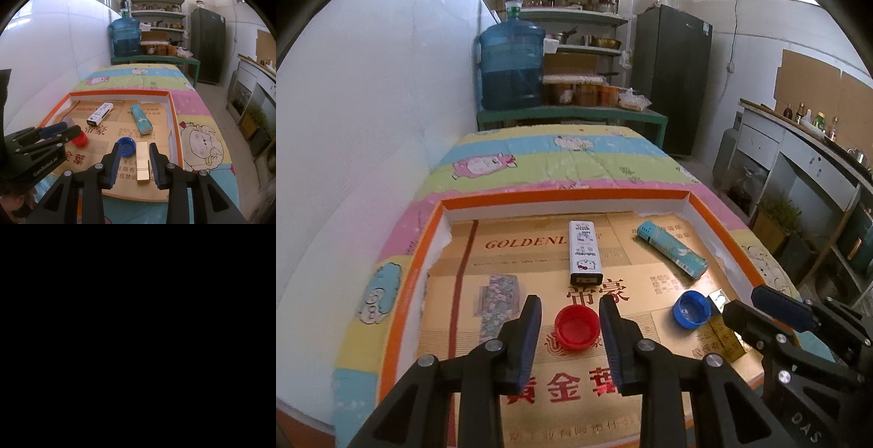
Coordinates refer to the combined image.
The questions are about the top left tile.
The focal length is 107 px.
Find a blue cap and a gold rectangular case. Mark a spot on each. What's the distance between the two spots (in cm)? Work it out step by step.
Blue cap: pixel (126, 146), depth ~ 16.3 cm
Gold rectangular case: pixel (143, 162), depth ~ 13.2 cm
Offset across the image ~ 2.8 cm
Depth offset = 16.3 - 13.2 = 3.1 cm
Distance = sqrt(offset across the image**2 + depth offset**2) = sqrt(2.8**2 + 3.1**2) = 4.2 cm
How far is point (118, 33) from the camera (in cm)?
71.4
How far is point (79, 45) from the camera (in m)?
0.400
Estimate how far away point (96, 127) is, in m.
0.204
